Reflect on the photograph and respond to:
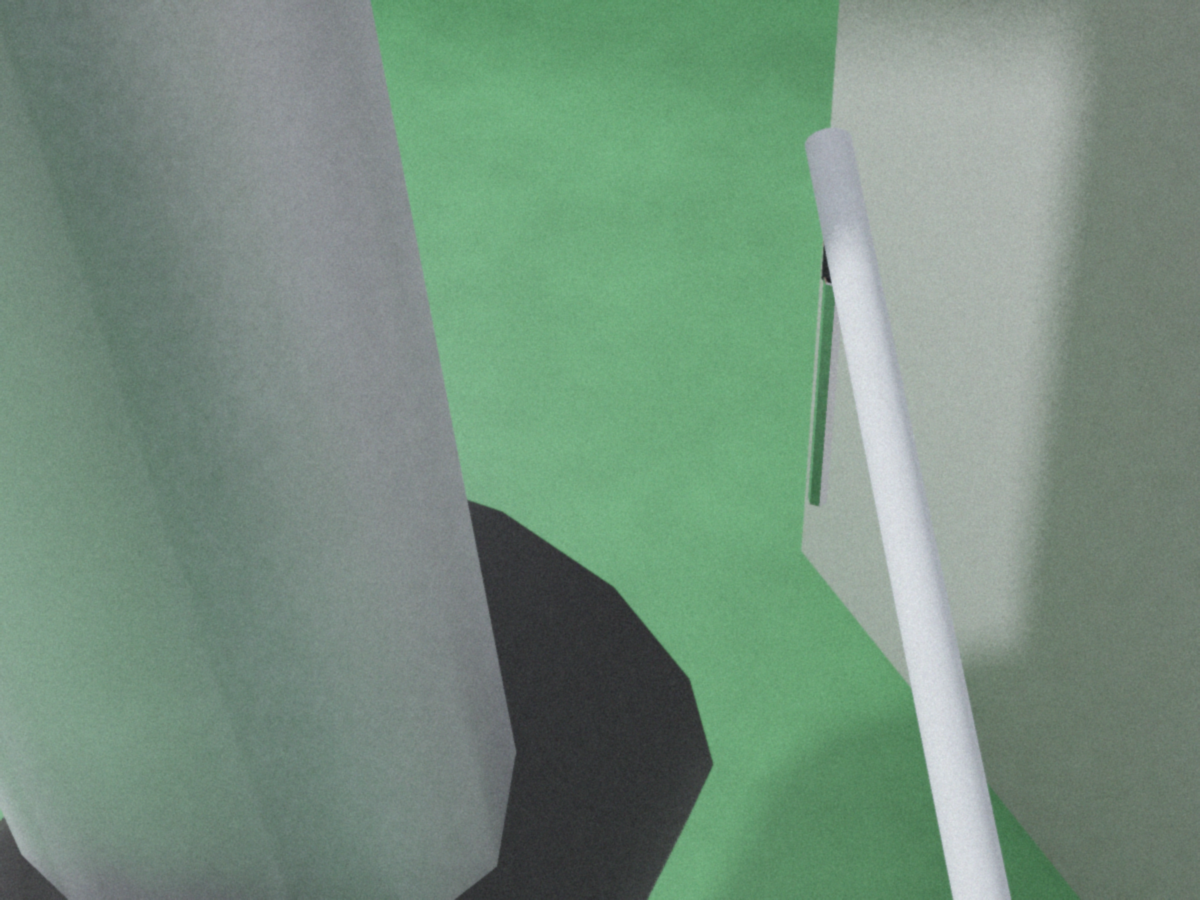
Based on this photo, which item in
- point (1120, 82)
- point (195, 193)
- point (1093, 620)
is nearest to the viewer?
point (195, 193)

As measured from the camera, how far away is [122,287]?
0.855 ft

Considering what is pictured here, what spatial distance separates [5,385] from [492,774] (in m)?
0.130

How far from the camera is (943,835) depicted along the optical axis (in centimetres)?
27.2

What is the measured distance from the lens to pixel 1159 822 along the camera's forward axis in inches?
21.79

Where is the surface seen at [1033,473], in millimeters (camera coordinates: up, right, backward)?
(-6, 105, -547)

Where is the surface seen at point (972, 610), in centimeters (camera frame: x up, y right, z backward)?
(-4.3, 9.9, -60.4)

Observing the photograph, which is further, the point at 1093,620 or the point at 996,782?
the point at 996,782

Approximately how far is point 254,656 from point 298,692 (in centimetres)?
1.1

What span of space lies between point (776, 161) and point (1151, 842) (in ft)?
1.118

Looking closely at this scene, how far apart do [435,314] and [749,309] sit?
0.351ft

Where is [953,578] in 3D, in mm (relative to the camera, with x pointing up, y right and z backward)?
(-34, 95, -607)

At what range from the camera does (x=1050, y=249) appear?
50.4 cm

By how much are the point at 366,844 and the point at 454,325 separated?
437mm

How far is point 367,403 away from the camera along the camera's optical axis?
0.298m

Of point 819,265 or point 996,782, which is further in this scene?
point 819,265

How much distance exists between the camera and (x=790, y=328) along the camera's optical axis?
2.507 feet

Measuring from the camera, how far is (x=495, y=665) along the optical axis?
1.203 feet

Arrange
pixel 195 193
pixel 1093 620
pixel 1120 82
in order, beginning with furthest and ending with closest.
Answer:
1. pixel 1093 620
2. pixel 1120 82
3. pixel 195 193

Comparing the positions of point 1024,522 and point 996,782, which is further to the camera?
point 996,782

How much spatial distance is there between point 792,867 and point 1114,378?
0.185 metres

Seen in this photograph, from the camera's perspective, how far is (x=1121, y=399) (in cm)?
50.0

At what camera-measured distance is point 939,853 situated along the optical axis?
24.37 inches
